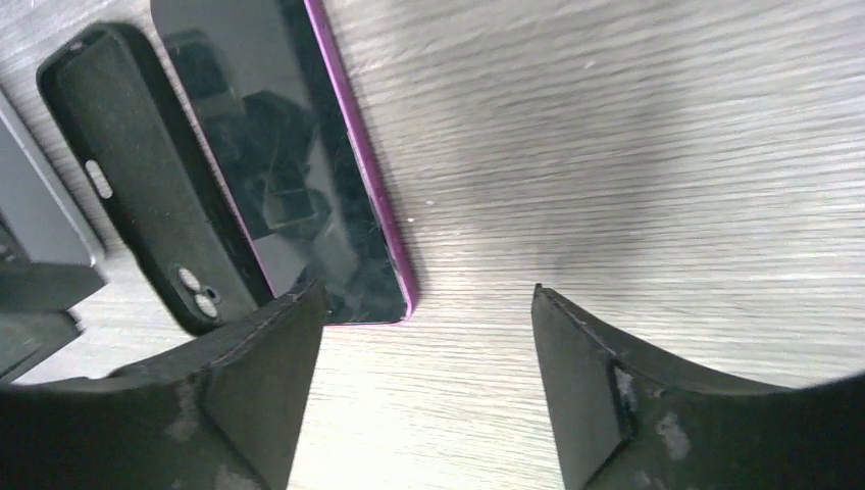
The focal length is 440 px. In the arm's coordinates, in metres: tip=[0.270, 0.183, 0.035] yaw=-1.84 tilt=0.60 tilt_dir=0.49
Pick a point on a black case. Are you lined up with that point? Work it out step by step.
Black case: at (109, 96)
Where the gripper would land if lowered straight down: (455, 263)
Gap right in the image ≈ -0.171 m
Gap up in the image ≈ 0.052 m
Image right, in the arm's axes = (cos(yaw), sin(yaw)) = (cos(-1.84), sin(-1.84)) = (-0.266, -0.964)
Image up, in the arm's axes = (-sin(yaw), cos(yaw)) = (0.964, -0.266)
Move = gap right * image right + gap up * image up = -0.171 * (-0.266, -0.964) + 0.052 * (0.964, -0.266) = (0.096, 0.151) m
Goal = tip + move = (0.270, 0.183) + (0.096, 0.151) = (0.366, 0.334) m
Length of the move = sqrt(0.096^2 + 0.151^2) = 0.179 m
Lined up (within 0.02 m)? 0.179 >= 0.02, so no
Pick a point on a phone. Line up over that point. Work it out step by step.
Phone: at (253, 55)
Where the gripper would land if lowered straight down: (455, 263)
Gap right in the image ≈ -0.078 m
Gap up in the image ≈ 0.072 m
Image right, in the arm's axes = (cos(yaw), sin(yaw)) = (cos(-1.84), sin(-1.84)) = (-0.266, -0.964)
Image up, in the arm's axes = (-sin(yaw), cos(yaw)) = (0.964, -0.266)
Move = gap right * image right + gap up * image up = -0.078 * (-0.266, -0.964) + 0.072 * (0.964, -0.266) = (0.090, 0.056) m
Goal = tip + move = (0.270, 0.183) + (0.090, 0.056) = (0.360, 0.239) m
Length of the move = sqrt(0.090^2 + 0.056^2) = 0.106 m
Lined up before the move (within 0.02 m)? 0.106 >= 0.02, so no
